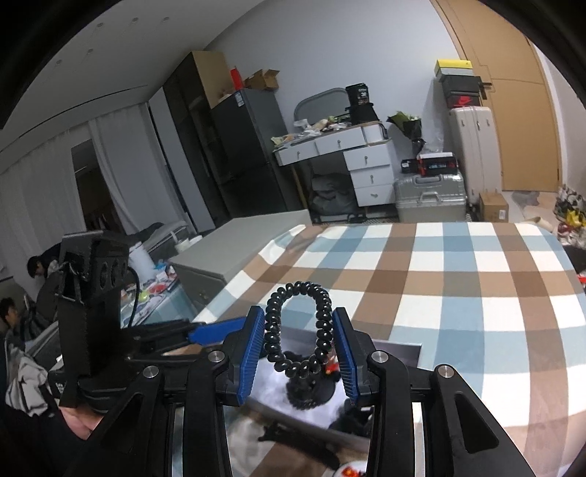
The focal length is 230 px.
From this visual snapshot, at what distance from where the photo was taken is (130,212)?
8.086 ft

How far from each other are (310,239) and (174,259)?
0.51 metres

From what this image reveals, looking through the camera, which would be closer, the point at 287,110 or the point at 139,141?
the point at 287,110

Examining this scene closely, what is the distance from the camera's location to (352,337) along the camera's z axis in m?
0.09

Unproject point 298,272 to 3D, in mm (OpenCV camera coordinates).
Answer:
(-1, 39, 478)

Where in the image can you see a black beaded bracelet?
(299, 323)

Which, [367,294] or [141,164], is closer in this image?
[367,294]

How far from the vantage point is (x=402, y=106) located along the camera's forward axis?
4.842ft

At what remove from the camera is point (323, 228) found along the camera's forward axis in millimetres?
650

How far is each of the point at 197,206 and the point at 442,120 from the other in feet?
9.87

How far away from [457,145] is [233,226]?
5.151 ft

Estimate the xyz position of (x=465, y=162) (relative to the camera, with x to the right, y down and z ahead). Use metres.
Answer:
(1.085, -0.599, 1.084)

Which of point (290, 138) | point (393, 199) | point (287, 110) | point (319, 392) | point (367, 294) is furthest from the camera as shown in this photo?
point (287, 110)

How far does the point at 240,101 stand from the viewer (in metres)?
1.65

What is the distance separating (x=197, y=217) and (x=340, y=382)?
3169mm

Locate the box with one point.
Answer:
(397,352)

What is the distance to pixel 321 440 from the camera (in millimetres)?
162

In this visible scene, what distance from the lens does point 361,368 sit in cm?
7.2

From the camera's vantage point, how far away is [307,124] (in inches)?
65.78
